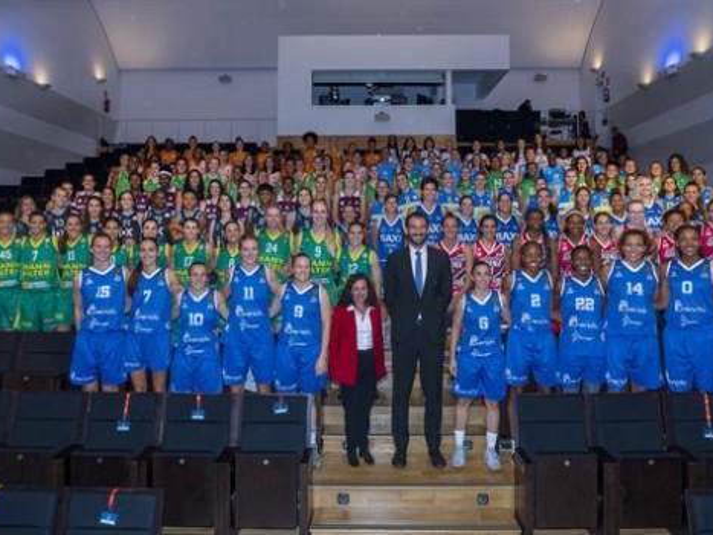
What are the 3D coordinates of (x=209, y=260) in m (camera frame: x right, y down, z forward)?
(-1.37, -0.06, 6.67)

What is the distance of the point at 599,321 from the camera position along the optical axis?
559 cm

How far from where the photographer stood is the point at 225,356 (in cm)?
574

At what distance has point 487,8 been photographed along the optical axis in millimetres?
17062

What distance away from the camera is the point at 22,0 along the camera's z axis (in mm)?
14193

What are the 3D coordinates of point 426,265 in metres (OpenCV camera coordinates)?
(0.55, -0.02, 5.53)

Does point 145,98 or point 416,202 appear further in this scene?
point 145,98

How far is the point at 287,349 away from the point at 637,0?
13.9 metres

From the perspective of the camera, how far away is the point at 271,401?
5148mm

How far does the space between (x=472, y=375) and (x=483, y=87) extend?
41.8 feet

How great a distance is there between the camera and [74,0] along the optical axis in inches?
643

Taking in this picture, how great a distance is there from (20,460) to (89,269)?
1709mm

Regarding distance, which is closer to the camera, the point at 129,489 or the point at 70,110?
the point at 129,489

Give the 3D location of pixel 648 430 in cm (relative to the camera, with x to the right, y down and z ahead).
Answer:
(207, 115, 504)

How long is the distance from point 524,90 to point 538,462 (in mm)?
16077

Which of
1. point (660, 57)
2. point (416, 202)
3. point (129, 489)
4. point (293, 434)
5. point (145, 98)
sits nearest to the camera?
point (129, 489)

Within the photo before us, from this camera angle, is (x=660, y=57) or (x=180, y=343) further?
(x=660, y=57)

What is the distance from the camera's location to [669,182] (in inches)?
342

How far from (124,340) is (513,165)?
22.0 ft

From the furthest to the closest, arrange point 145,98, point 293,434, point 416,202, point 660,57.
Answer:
point 145,98
point 660,57
point 416,202
point 293,434

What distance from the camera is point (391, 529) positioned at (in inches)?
191

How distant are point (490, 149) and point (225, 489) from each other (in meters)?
12.5

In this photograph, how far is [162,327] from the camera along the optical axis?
5770 mm
